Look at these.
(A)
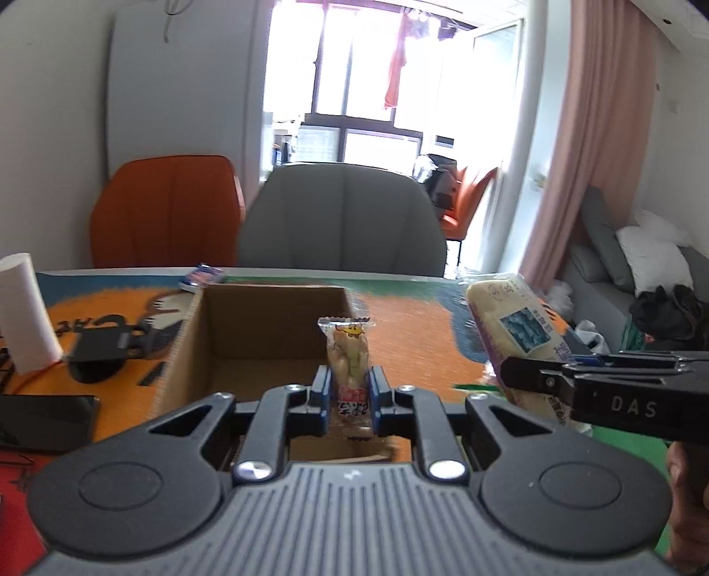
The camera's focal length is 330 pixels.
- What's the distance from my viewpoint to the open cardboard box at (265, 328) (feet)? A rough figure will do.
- 1 foot
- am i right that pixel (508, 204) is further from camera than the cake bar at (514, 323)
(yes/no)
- yes
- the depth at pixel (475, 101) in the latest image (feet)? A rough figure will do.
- 6 feet
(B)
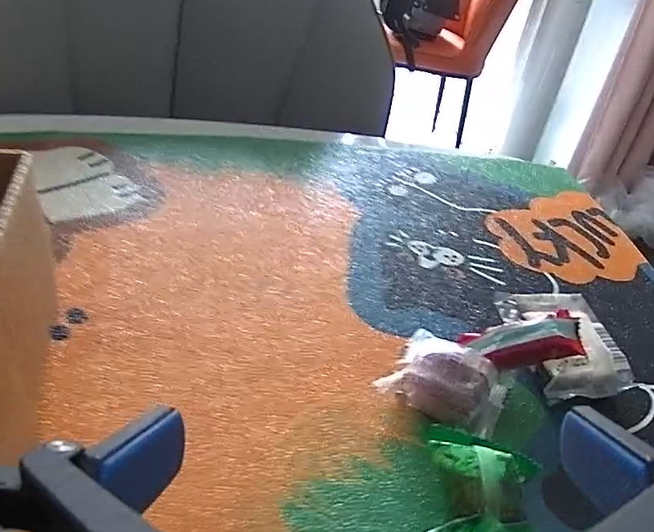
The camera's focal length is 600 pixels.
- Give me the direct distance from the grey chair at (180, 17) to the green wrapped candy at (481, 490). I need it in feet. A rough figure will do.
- 2 feet
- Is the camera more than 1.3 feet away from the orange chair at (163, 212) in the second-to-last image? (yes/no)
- yes
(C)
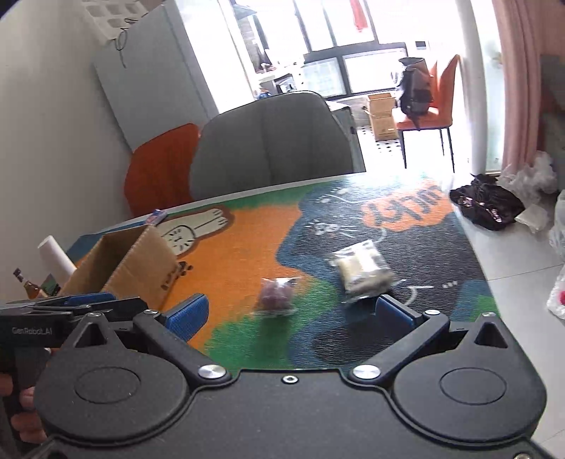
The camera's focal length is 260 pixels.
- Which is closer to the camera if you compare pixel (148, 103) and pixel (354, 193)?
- pixel (354, 193)
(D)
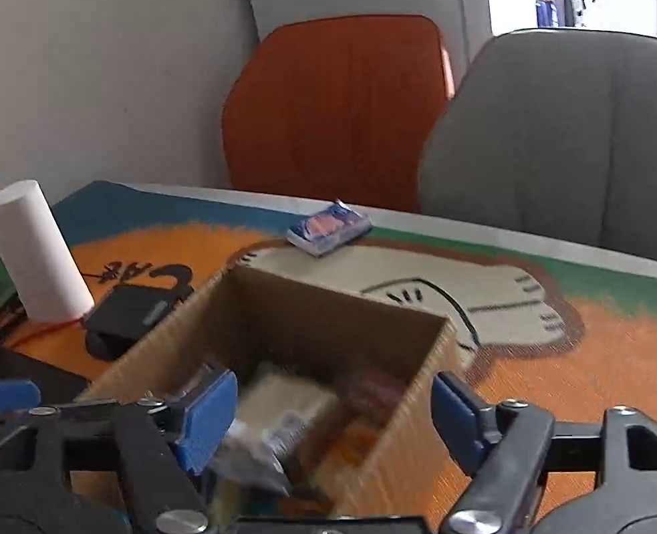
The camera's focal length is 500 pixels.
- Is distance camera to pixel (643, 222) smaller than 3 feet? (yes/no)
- yes
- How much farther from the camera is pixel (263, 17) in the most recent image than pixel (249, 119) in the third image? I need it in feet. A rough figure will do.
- 1 foot
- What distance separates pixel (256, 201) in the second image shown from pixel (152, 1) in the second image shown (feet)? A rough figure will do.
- 1 foot
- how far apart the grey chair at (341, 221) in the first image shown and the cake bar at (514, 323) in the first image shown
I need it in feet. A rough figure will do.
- 2 feet
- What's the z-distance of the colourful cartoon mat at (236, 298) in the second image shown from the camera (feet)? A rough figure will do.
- 1 foot
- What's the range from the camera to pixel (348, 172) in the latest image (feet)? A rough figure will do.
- 3 feet
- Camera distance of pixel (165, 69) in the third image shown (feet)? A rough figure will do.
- 3 feet
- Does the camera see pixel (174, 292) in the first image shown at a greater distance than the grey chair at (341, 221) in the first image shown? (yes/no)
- no
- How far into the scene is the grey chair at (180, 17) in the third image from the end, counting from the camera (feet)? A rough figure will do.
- 2 feet
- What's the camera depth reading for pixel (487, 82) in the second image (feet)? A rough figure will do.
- 7 feet
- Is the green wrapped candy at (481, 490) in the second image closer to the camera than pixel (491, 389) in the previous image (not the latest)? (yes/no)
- no
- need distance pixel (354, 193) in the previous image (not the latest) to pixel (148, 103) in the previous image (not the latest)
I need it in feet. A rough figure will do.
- 3 feet
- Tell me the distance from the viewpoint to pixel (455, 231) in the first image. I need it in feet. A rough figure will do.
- 6 feet
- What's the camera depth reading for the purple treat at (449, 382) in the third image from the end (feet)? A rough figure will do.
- 1 foot
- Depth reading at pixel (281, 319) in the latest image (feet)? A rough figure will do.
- 1 foot
